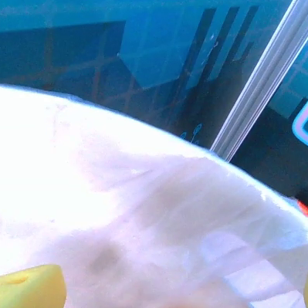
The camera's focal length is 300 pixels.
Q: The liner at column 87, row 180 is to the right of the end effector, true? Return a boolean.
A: false
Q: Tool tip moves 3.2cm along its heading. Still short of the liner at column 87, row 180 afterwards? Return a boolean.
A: true
